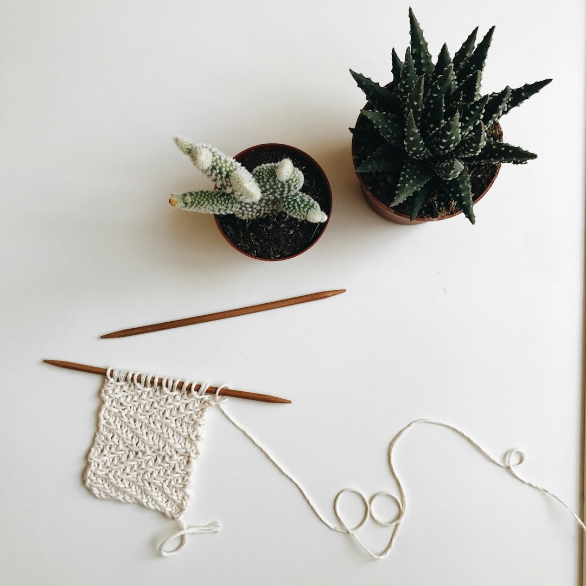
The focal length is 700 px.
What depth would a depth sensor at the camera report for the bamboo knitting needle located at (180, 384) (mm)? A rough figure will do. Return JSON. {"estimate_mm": 418}
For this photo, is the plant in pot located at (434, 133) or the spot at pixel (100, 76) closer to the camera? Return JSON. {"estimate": "plant in pot located at (434, 133)"}
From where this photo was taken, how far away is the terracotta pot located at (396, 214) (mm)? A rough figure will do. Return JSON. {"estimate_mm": 382}
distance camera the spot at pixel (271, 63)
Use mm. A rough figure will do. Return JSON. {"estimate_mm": 425}
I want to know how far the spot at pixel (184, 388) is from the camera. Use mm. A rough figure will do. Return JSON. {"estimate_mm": 415}
